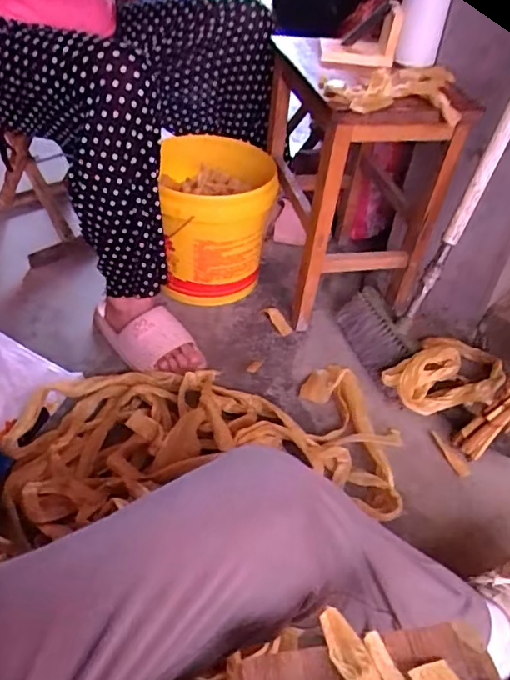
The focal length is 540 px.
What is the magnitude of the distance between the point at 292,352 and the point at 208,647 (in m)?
0.654

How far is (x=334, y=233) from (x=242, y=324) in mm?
405

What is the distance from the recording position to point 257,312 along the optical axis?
1.050 meters

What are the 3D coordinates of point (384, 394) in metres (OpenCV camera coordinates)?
(0.222, 0.093, 0.927)

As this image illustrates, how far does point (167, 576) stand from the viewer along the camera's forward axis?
1.109ft

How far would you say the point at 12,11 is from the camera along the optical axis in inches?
30.91

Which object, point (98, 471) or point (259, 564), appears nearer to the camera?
point (259, 564)

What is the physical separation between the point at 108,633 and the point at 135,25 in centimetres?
96.3

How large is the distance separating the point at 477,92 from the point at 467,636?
0.807m

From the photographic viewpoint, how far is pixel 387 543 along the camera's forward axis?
47.1 cm

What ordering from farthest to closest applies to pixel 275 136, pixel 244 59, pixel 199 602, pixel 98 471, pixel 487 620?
1. pixel 275 136
2. pixel 244 59
3. pixel 98 471
4. pixel 487 620
5. pixel 199 602

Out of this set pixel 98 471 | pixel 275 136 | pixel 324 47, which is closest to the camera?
pixel 98 471

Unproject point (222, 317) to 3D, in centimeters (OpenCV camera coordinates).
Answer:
(-6.3, -4.2, 103.2)

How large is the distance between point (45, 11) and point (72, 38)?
0.142 metres

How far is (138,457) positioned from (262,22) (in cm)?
72.7

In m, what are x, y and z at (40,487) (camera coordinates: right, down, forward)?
(-0.275, 0.188, 0.694)

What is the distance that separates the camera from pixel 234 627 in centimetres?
36.3

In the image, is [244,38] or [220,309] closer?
[244,38]

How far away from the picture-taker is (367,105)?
2.422 feet

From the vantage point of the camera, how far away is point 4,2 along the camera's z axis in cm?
77.2

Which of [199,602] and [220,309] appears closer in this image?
[199,602]

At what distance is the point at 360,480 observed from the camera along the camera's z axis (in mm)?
774

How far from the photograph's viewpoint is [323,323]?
105.3 cm
